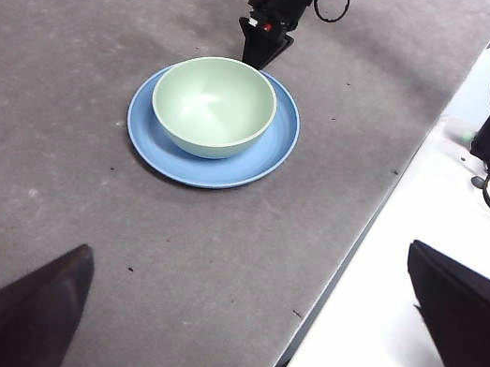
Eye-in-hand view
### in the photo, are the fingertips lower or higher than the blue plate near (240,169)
lower

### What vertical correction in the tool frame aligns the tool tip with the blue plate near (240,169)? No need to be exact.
12 centimetres down

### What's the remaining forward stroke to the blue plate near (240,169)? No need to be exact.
about 34 centimetres

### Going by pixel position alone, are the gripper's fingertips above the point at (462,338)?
yes

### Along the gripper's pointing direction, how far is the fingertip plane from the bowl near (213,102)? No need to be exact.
about 41 centimetres

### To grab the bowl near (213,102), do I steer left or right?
left

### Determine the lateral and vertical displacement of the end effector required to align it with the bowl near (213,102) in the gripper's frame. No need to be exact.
5 centimetres left, then 6 centimetres down

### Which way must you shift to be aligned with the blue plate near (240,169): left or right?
left

